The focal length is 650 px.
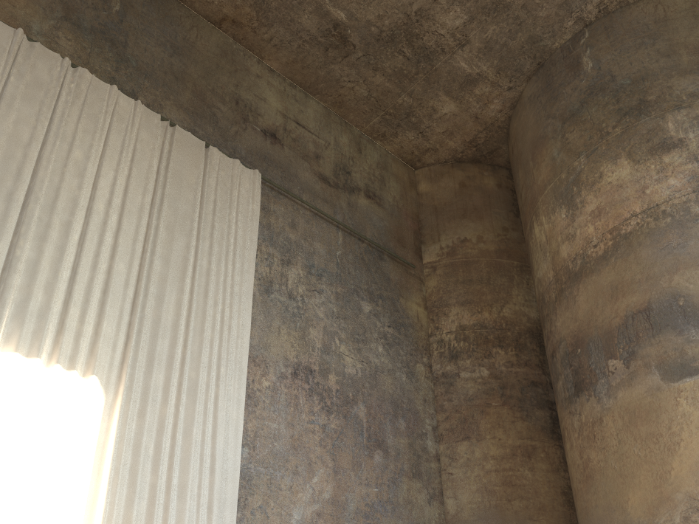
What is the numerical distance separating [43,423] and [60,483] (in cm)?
62

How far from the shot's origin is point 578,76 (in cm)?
1147

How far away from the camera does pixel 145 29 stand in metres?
10.4

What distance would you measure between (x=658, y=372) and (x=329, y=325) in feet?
15.3

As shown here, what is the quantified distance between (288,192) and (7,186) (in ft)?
14.7

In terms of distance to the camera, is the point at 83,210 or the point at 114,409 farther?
the point at 83,210

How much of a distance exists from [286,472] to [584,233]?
5.69m

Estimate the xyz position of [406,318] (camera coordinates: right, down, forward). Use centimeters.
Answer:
(102, 101, 1161)

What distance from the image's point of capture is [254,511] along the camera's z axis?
751 cm

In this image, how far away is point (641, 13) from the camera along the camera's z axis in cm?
1132

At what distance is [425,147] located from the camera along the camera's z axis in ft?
45.7

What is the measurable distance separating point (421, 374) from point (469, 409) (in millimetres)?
1030

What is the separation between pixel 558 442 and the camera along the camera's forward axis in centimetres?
1055

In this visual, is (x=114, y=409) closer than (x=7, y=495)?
No

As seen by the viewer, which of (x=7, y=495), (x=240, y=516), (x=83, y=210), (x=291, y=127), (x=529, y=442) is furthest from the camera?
(x=291, y=127)

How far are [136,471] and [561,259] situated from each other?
23.3 feet

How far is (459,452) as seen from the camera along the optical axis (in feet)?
34.0

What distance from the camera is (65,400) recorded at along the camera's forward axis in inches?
255

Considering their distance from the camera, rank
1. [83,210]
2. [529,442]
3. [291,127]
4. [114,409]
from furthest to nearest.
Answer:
[291,127]
[529,442]
[83,210]
[114,409]

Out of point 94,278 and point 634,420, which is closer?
point 94,278

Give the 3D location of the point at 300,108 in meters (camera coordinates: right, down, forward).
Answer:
(-0.89, -2.77, 12.41)

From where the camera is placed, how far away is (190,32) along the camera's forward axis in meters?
11.2

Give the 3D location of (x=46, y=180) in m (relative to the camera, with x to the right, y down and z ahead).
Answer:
(-3.46, -0.92, 7.59)
